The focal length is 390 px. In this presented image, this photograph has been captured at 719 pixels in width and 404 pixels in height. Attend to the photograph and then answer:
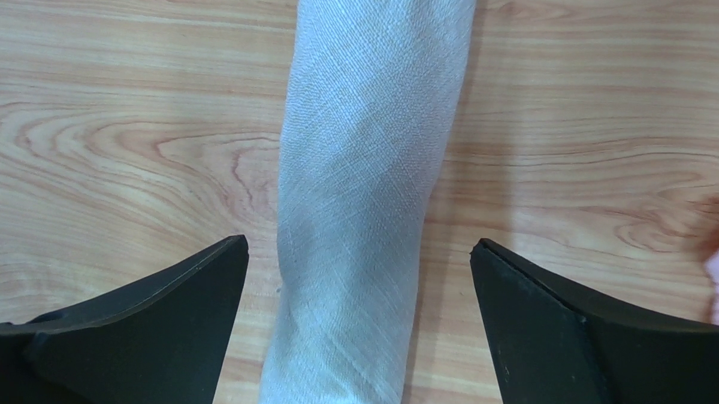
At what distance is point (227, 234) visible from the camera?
0.184 m

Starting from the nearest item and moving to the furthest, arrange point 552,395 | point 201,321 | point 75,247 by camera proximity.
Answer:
1. point 552,395
2. point 201,321
3. point 75,247

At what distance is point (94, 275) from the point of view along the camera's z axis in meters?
0.199

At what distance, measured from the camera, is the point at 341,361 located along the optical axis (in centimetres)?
15.2

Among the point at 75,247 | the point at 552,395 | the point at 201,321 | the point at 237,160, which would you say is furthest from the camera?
the point at 75,247

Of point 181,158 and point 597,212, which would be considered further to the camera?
point 181,158

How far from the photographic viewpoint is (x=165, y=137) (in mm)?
181

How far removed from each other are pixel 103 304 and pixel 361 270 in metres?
0.085

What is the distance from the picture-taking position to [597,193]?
0.518ft

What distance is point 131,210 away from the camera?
0.190 meters

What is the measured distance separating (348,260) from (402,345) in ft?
0.148

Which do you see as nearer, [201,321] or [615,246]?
[201,321]

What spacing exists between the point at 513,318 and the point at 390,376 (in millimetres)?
71

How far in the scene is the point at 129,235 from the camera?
0.192 m

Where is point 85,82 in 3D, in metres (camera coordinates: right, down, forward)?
(-0.131, -0.057, 0.183)

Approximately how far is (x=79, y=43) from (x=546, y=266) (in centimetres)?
23.6

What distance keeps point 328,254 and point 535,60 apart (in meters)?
0.112

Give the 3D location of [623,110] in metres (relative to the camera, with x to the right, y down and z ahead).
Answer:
(0.104, -0.036, 0.152)

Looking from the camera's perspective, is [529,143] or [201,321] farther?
[529,143]

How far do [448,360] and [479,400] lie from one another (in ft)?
0.080

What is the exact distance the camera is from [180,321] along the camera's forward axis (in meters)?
0.096

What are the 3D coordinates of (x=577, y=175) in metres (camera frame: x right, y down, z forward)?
(0.090, -0.011, 0.158)

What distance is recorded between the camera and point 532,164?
0.160 metres
